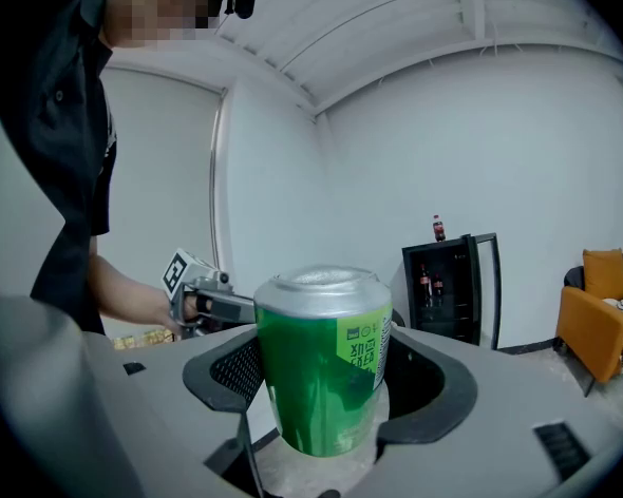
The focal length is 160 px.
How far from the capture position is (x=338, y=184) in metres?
1.46

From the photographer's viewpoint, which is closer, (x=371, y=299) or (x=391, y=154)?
(x=371, y=299)

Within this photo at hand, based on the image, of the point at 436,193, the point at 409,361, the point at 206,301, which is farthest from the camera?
the point at 436,193

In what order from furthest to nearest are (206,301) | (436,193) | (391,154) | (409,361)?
(391,154) > (436,193) > (206,301) > (409,361)

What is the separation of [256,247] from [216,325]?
2.300ft

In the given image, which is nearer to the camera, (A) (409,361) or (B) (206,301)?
(A) (409,361)

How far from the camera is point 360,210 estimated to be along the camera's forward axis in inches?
53.39

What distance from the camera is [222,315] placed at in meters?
0.19

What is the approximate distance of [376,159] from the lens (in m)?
1.25

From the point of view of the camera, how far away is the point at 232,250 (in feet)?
2.56

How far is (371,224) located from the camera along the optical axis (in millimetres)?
1309

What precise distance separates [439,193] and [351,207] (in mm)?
746

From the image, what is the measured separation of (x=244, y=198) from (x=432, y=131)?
151.4cm

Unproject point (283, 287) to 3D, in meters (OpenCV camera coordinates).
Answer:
(-0.014, 0.019, 0.078)

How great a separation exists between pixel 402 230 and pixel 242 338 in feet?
4.39

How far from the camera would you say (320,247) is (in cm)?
127.3

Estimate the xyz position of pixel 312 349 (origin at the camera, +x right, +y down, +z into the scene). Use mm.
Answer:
(0, 46, 66)

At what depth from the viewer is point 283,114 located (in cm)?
121.7

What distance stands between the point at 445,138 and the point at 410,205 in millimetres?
631

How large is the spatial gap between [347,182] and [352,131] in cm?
56.0

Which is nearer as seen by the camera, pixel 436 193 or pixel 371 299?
pixel 371 299

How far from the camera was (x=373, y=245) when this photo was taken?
130.4 centimetres

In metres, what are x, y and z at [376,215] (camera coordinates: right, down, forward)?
(0.550, -0.284, 1.279)
